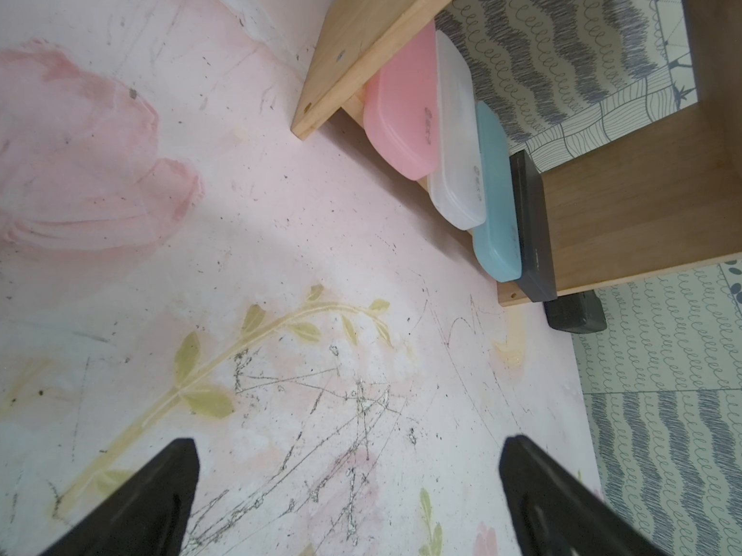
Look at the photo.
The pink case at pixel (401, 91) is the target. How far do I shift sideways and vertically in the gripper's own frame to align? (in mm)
41 millimeters to the right and 92 millimeters up
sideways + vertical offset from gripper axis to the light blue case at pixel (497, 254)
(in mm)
145 millimeters to the right and 40 millimeters down
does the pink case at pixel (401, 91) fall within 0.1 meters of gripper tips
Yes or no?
no
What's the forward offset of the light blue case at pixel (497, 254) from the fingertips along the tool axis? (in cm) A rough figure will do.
approx. 23 centimeters
